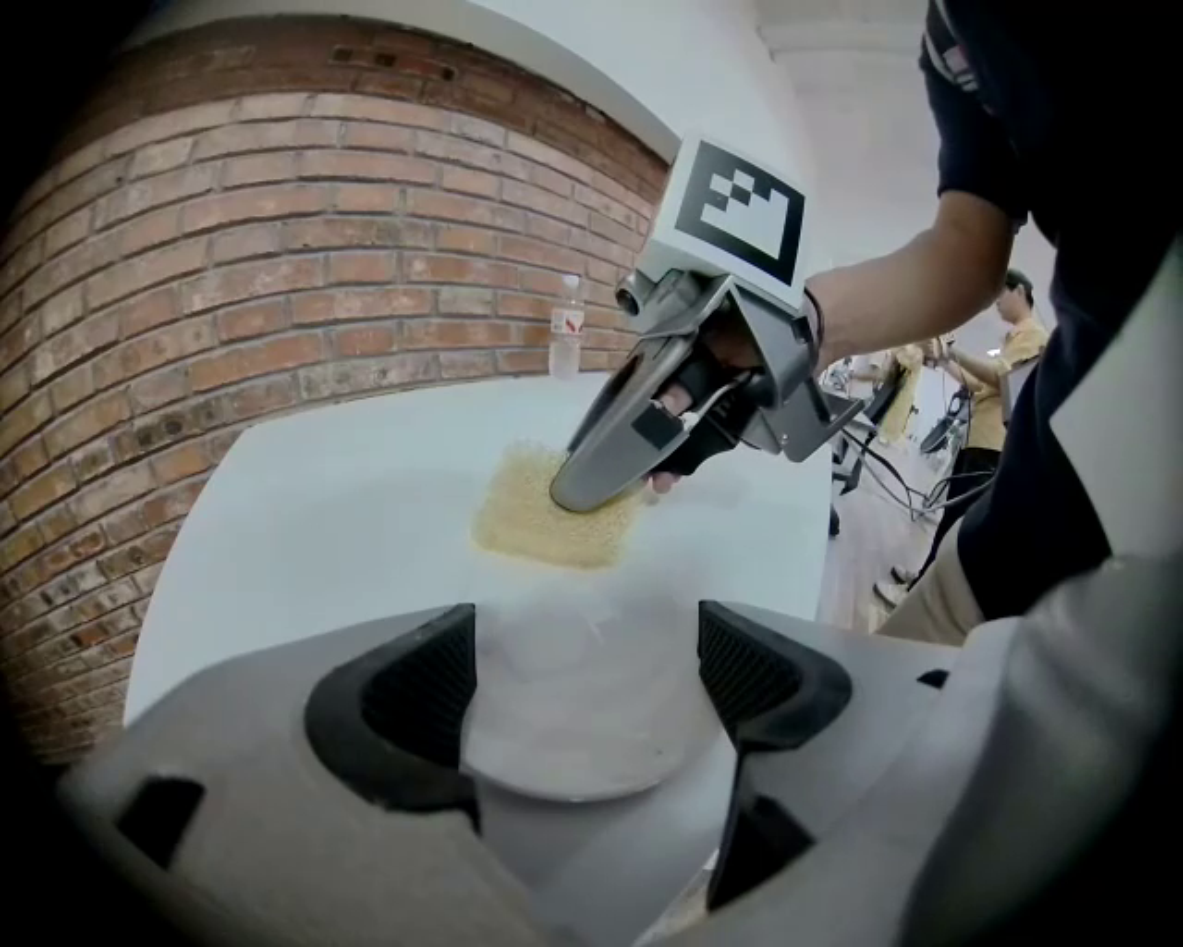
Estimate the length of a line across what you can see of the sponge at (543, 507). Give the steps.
Physical span ≈ 8.2 cm
Endpoints: (490, 488), (623, 536)
Span in the image = √((623 - 490)² + (536 - 488)²) = 141 px
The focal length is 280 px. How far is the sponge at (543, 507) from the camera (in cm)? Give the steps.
Depth = focal length × physical span / span in the image = 280 × 8.2 / 141 = 16.3 cm
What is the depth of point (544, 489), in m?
0.157
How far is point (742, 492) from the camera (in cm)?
24.1
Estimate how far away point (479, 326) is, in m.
0.495
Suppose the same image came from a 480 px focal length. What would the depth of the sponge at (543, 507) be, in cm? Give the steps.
Depth = focal length × physical span / span in the image = 480 × 8.2 / 141 = 27.9 cm
